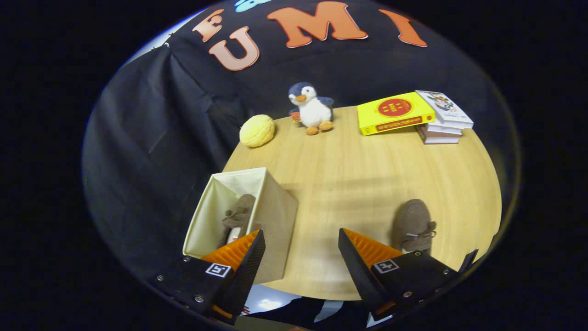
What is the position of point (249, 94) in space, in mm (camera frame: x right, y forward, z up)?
(-310, 795, 560)

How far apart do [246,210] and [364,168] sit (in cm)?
34.1

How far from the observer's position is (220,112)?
2.916 feet

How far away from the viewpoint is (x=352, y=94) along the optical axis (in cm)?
59.6

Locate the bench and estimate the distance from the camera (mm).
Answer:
[358, 184], 370 mm

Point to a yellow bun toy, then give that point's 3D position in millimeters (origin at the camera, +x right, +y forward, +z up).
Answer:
(257, 130), at (-167, 572, 189)

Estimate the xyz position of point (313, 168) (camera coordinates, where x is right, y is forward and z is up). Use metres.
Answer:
(0.043, 0.458, 0.009)

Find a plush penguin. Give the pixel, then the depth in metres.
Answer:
(311, 109), 0.501 metres

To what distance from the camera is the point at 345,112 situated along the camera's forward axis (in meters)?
0.58

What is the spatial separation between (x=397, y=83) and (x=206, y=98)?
1142 millimetres

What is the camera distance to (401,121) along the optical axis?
360 mm

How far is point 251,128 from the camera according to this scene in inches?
22.30

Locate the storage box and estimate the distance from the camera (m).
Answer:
(275,224), 0.273 m

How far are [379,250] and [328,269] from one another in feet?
0.81

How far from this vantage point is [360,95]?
58.5 cm

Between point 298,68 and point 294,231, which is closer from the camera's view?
point 294,231

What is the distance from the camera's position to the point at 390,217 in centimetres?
28.2

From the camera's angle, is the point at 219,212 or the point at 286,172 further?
the point at 286,172

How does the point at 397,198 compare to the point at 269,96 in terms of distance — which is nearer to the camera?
the point at 397,198

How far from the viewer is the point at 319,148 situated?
0.51 metres

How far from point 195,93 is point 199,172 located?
649mm
